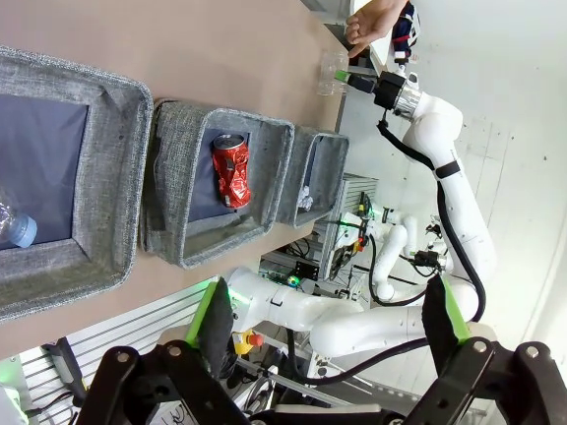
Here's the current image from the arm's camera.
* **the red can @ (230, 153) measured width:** 50 millimetres.
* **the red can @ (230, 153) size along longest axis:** 126 millimetres.
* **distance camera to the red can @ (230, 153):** 554 millimetres.
